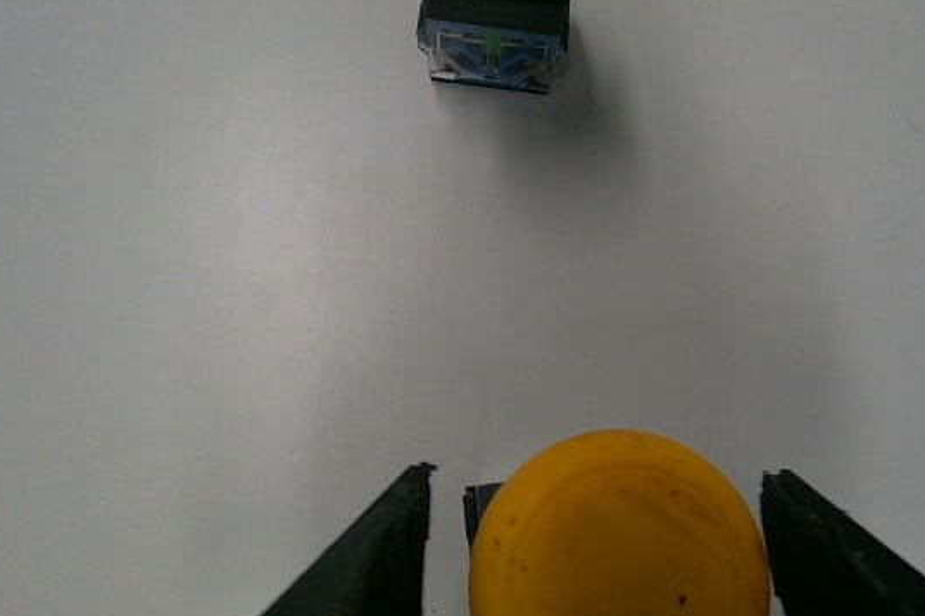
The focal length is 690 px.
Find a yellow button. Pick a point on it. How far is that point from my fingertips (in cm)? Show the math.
Where the fingertips would meet: pixel (582, 487), depth ≈ 10.0 cm
Yellow button: pixel (618, 585), depth ≈ 8.1 cm
Ahead = object depth − fingertip depth = 8.1 − 10.0 = -1.9 cm
Right of the fingertips ≈ 0.3 cm
Down from the fingertips ≈ 0.8 cm
Straight-line distance = √(ahead² + right² + down²) = √((-1.9)² + 0.3² + 0.8²) = 2.1 cm
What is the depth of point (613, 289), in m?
0.173
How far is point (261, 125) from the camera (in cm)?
17.2
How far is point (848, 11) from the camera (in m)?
0.198
